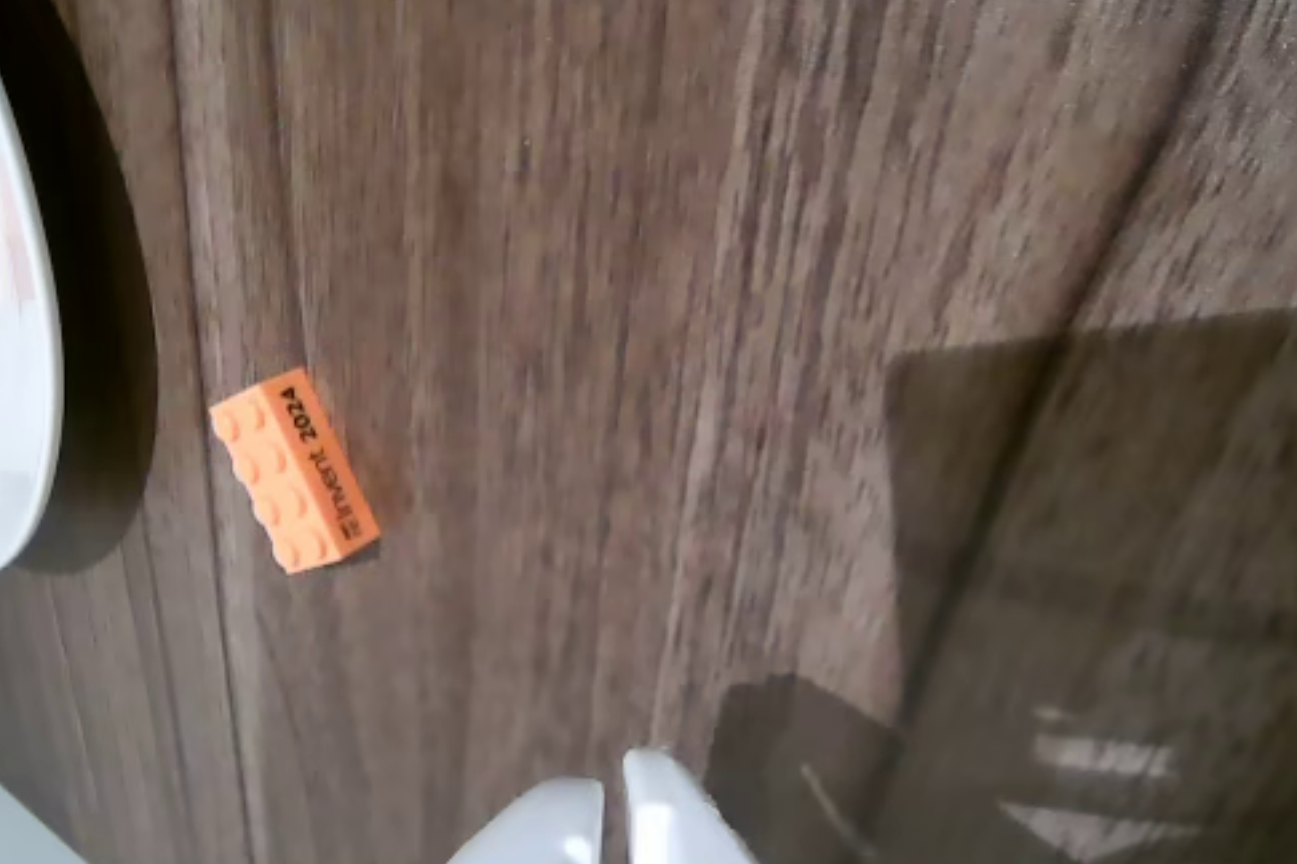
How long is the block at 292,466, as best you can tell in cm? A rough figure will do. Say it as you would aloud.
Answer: Three centimetres
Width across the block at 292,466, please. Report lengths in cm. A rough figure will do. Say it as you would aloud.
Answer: Two centimetres
